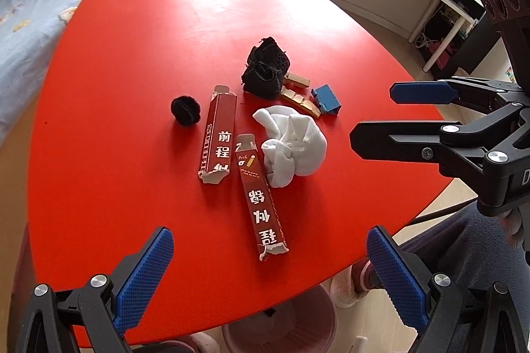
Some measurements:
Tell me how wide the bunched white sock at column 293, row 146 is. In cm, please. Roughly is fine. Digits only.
4

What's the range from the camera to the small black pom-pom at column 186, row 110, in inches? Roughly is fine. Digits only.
7

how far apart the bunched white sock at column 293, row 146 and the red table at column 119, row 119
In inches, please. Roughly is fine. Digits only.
6

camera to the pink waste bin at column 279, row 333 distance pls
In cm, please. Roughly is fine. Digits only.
48

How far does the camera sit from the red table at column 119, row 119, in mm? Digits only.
183

